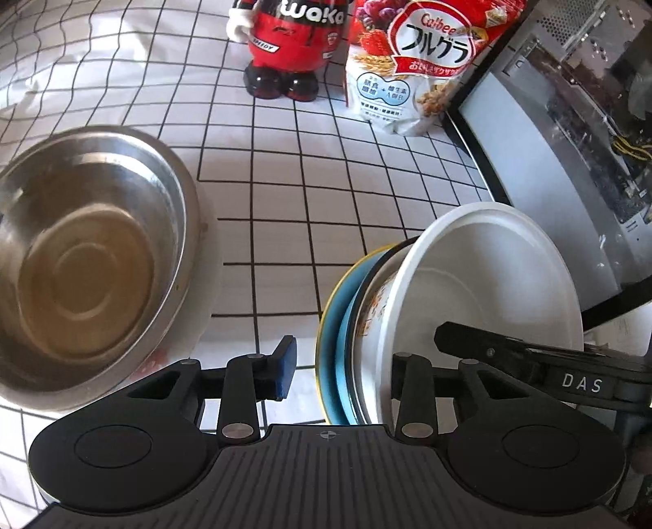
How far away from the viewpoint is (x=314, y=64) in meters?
0.270

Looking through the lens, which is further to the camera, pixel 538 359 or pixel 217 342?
pixel 217 342

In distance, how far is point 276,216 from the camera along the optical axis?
246 mm

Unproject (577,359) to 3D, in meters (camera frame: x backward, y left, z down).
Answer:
(-0.098, -0.113, 0.041)

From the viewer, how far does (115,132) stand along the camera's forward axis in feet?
0.474

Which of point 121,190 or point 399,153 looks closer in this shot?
point 121,190

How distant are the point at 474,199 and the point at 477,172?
62mm

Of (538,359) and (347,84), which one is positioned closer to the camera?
(538,359)

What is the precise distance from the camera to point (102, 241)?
6.42 inches

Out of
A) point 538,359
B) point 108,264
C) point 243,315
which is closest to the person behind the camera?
point 538,359

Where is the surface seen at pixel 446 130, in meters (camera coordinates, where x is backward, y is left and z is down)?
(-0.401, -0.181, -0.208)

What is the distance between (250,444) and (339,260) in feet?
0.658

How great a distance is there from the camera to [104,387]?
0.096 metres

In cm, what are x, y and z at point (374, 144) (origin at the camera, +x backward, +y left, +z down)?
(-32.9, -5.5, -14.3)

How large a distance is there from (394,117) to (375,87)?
48mm

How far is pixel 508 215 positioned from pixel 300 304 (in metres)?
0.152

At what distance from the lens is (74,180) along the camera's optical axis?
5.81 inches

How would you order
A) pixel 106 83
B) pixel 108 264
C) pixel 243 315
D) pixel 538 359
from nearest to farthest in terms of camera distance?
pixel 538 359, pixel 108 264, pixel 243 315, pixel 106 83

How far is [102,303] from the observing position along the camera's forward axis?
15.1cm

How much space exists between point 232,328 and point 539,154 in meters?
0.352

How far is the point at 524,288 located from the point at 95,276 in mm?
268

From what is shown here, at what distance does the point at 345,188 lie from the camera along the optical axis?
28.4 centimetres

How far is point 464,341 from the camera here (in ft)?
0.521
